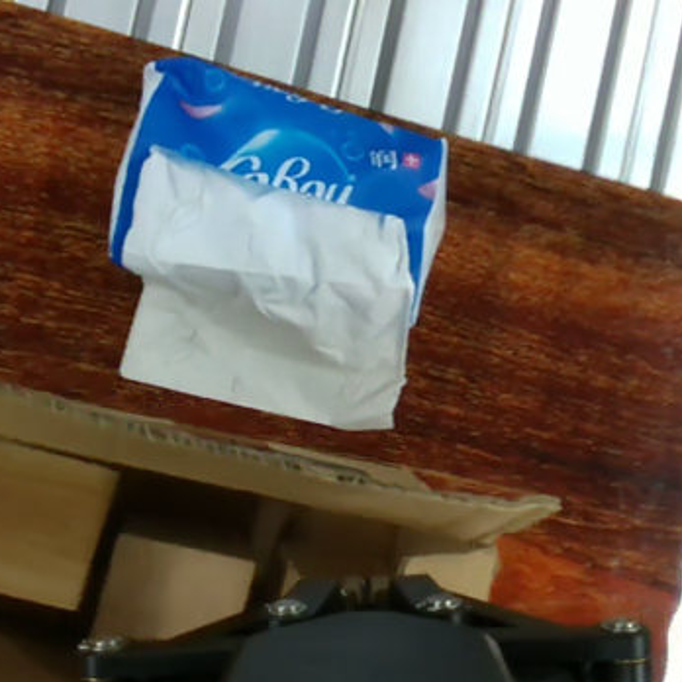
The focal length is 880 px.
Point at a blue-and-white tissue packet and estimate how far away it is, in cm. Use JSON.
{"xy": [277, 218], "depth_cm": 39.6}
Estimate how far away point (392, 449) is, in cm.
46.4
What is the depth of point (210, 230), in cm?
39.3
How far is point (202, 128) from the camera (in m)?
0.399
